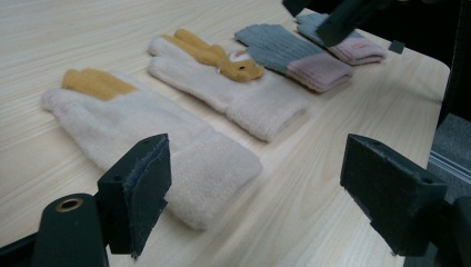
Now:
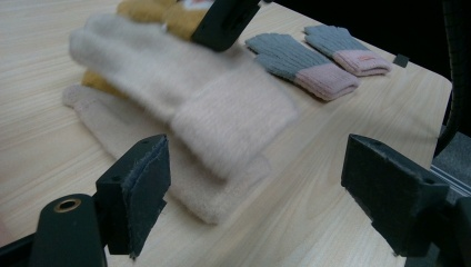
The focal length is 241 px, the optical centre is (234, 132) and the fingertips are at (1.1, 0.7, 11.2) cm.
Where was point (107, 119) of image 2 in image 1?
[87, 124]
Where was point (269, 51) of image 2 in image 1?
[259, 43]
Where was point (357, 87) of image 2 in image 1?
[351, 76]
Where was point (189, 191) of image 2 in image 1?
[174, 197]
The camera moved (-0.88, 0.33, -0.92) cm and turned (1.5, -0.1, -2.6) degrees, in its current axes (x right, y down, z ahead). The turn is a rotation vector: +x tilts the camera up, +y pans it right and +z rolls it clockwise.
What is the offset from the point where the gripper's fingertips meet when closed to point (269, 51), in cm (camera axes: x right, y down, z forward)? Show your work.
In image 1: (259, 43)
Lens distortion: small
Without the rotation = (259, 43) rotated by (-1.5, 0.1, 2.6) degrees = (263, 51)
Disparity in x = 263 - 269 = -6 px, too small to triangulate
Depth ≈ 33.5 cm
Right of the camera = (x - centre x) · depth / focal length = (269 - 234) · 33.5 / 241 = 4.9 cm
Down from the camera = (y - centre y) · depth / focal length = (51 - 132) · 33.5 / 241 = -11.3 cm
From the fingertips = (right, down, depth) - fingertips = (4.9, -11.3, 33.5) - (1.1, 0.7, 11.2) = (3.8, -12.0, 22.3) cm
Between the fingers? no
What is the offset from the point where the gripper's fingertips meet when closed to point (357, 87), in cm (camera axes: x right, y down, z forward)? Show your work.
In image 1: (351, 76)
Lens distortion: small
Without the rotation = (351, 76) rotated by (-1.5, 0.1, 2.6) degrees = (353, 88)
Disparity in x = 353 - 357 = -4 px, too small to triangulate
Depth ≈ 30.6 cm
Right of the camera = (x - centre x) · depth / focal length = (357 - 234) · 30.6 / 241 = 15.6 cm
Down from the camera = (y - centre y) · depth / focal length = (87 - 132) · 30.6 / 241 = -5.7 cm
From the fingertips = (right, down, depth) - fingertips = (15.6, -5.7, 30.6) - (1.1, 0.7, 11.2) = (14.5, -6.4, 19.4) cm
Between the fingers? no
